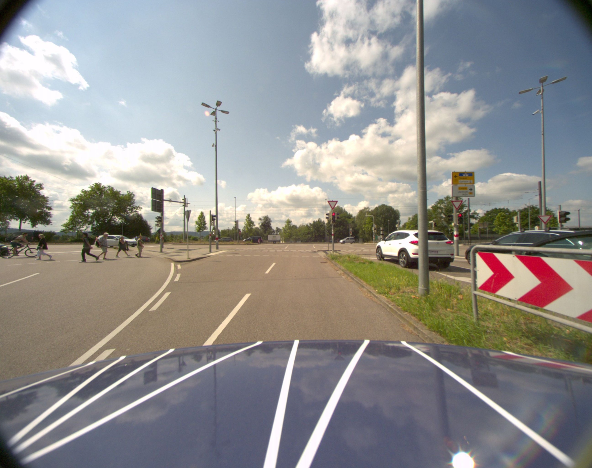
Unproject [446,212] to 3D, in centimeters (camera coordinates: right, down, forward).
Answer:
(5183, -826, 7224)

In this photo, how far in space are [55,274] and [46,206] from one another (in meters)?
70.3

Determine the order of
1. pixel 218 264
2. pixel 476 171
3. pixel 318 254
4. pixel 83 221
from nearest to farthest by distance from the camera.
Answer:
pixel 218 264
pixel 318 254
pixel 476 171
pixel 83 221

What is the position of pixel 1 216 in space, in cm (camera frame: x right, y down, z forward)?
(-6826, -453, 4807)

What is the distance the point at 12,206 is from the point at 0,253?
5926 cm

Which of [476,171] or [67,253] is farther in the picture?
[67,253]

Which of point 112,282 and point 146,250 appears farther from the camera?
point 146,250

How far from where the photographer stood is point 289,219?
5870 centimetres

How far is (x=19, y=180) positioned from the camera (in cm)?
5041

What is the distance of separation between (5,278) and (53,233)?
6491 centimetres

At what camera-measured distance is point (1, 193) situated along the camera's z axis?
4995 centimetres

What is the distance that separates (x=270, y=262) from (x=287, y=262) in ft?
3.32

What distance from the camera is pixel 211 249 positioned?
21499 mm

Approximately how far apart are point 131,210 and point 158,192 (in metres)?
43.7

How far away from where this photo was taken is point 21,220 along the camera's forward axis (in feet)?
175

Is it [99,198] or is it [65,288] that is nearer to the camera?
[65,288]

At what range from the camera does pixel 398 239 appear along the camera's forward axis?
9.53 meters

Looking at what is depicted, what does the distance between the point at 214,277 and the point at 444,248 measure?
357 inches

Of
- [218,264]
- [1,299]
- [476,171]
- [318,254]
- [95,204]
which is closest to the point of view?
[1,299]

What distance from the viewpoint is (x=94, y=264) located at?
1201 cm

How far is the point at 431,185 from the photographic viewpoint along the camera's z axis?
13.9ft

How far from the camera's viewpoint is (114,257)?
15070 mm

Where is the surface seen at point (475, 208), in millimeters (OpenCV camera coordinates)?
(61220, -9578, 71443)
